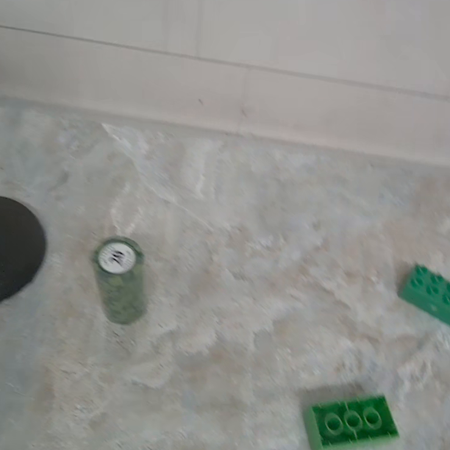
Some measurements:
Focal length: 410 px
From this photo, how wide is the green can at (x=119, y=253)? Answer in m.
0.033 m
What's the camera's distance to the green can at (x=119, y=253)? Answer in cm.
31.2 cm
